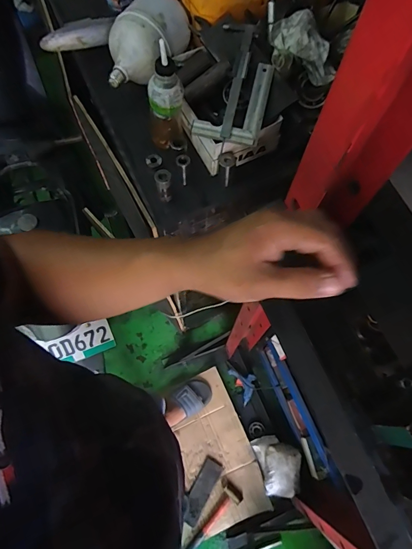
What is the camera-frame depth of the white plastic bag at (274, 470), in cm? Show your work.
Edges: (271, 435), (291, 498)
Actual size across the line of sight ~ 22.8 cm
Apparent size = sqrt((291 - 271)**2 + (498 - 435)**2) = 66 px
Focal length ~ 360 px
Distance from the camera = focal length * actual size / apparent size = 360 * 22.8 / 66 = 124.4 cm
